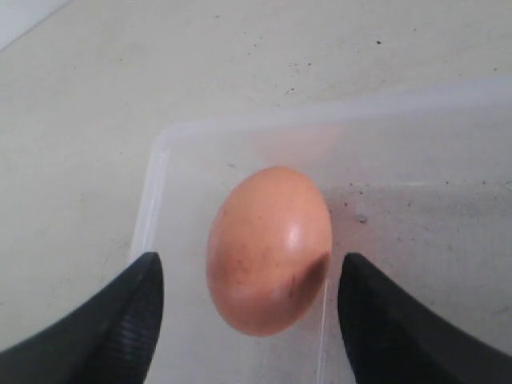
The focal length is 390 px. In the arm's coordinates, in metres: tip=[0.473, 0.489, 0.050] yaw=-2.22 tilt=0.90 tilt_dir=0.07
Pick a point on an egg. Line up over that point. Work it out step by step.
Egg: pixel (268, 250)
Going straight down, the gripper lands at: (253, 280)
Offset right in the image ≈ 0.005 m
Offset up in the image ≈ 0.009 m
Image right, in the arm's axes = (cos(yaw), sin(yaw)) = (cos(-2.22), sin(-2.22)) = (-0.605, -0.797)
Image up, in the arm's axes = (-sin(yaw), cos(yaw)) = (0.797, -0.605)
Move = offset right × image right + offset up × image up = 0.005 × (-0.605, -0.797) + 0.009 × (0.797, -0.605) = (0.004, -0.009) m
Target = tip + move = (0.473, 0.489) + (0.004, -0.009) = (0.477, 0.480) m
Length of the move = √(0.004² + (-0.009)²) = 0.010 m
Lined up to begin with (within 0.02 m)? 0.010 < 0.02, so yes
